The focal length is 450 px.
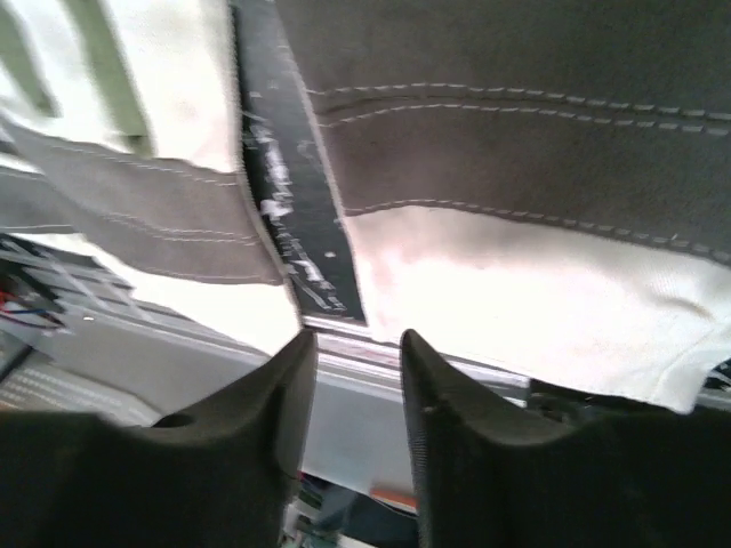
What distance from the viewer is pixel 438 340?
0.200 meters

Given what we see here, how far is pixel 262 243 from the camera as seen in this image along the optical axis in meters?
0.186

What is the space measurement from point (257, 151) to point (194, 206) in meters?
0.035

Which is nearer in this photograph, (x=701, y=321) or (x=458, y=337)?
(x=701, y=321)

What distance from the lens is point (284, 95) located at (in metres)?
0.128

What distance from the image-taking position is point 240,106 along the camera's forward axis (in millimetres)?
138

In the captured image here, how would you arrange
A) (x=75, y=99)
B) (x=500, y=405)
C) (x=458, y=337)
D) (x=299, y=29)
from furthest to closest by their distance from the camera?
1. (x=458, y=337)
2. (x=75, y=99)
3. (x=299, y=29)
4. (x=500, y=405)

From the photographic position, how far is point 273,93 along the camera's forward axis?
12.9 centimetres

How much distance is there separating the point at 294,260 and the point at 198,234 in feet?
0.141

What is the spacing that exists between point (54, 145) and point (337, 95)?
113 mm

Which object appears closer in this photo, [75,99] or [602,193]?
[602,193]

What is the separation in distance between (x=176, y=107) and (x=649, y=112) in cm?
12.3

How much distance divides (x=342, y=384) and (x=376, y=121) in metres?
0.225

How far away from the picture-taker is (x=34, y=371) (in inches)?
31.76

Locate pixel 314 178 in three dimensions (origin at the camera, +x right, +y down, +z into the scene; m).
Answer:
(-0.018, -0.034, 0.153)

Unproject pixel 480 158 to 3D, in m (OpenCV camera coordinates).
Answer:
(0.031, -0.033, 0.122)

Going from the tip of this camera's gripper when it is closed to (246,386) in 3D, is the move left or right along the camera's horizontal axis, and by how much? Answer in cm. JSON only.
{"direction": "left", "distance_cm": 2.3}

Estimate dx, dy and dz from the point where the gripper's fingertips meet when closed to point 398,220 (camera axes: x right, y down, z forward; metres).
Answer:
(0.013, -0.039, 0.001)

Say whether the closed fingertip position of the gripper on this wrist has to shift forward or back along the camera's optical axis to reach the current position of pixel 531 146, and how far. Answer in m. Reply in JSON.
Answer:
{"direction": "back", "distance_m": 0.036}

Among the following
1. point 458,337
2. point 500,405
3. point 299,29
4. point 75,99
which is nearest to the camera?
point 500,405

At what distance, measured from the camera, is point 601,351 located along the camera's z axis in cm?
16.0

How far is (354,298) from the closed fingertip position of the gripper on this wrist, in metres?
0.063

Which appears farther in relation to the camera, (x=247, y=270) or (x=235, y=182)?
(x=247, y=270)

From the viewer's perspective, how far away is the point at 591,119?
102 millimetres

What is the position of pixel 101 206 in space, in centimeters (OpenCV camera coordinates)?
(-11.1, -3.1, 18.7)

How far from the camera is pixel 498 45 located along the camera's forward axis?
96 millimetres

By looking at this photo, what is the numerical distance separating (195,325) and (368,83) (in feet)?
0.867
